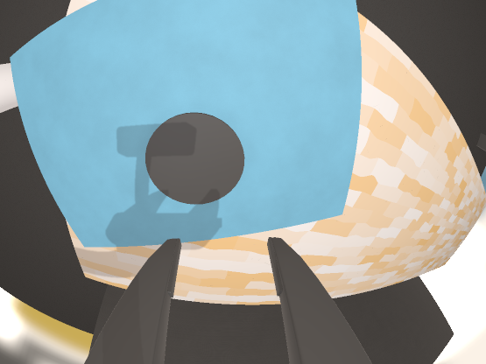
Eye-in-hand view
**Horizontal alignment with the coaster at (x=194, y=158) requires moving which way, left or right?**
Hmm, left.

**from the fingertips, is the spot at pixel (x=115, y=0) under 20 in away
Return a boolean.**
True

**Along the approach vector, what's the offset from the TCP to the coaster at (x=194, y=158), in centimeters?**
The coaster at (x=194, y=158): 11.3 cm.

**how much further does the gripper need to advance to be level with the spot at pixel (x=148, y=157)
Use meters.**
That'd be 0.110 m.

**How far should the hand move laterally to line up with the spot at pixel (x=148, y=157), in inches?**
Something like 3.0 in to the left.

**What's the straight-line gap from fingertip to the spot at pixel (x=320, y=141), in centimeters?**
The fingertips are 16.6 cm from the spot at pixel (x=320, y=141).

